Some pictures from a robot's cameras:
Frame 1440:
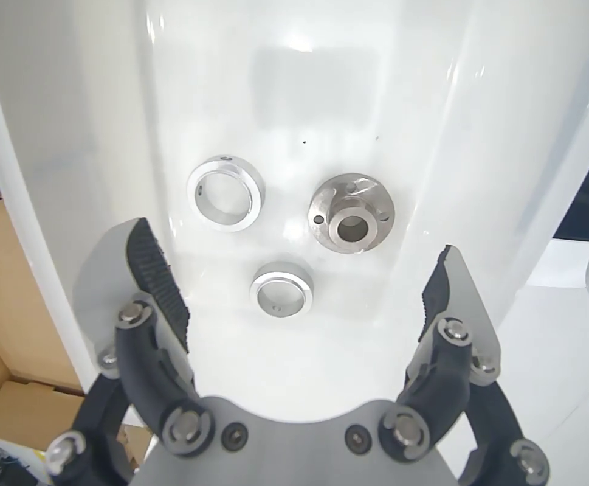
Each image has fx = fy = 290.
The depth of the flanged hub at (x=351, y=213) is 17.6 cm.
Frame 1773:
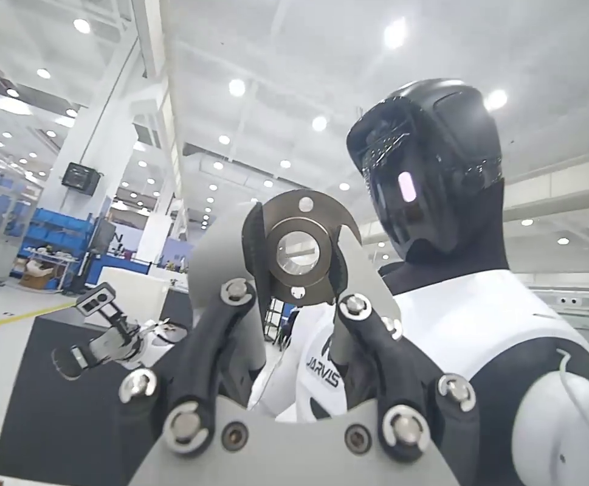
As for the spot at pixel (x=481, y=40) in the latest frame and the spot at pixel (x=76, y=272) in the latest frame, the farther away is the spot at pixel (x=76, y=272) in the latest frame.
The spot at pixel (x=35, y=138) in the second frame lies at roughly 596.2 cm from the camera.
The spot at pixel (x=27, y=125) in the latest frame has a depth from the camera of 582.3 cm.
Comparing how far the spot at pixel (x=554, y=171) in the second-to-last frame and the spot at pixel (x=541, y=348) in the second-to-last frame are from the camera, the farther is the spot at pixel (x=541, y=348) in the second-to-last frame.
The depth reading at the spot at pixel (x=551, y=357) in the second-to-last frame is 121.7 cm.
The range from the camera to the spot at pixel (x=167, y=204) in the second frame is 751.2 cm.
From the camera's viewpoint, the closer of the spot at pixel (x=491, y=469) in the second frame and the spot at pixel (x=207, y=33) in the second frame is the spot at pixel (x=491, y=469) in the second frame.
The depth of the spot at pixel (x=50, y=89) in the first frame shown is 15.0 cm.
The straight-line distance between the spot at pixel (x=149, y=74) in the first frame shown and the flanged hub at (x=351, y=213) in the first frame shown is 14.5 cm.
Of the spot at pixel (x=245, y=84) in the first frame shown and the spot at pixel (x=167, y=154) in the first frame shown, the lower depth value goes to the spot at pixel (x=245, y=84) in the first frame shown.
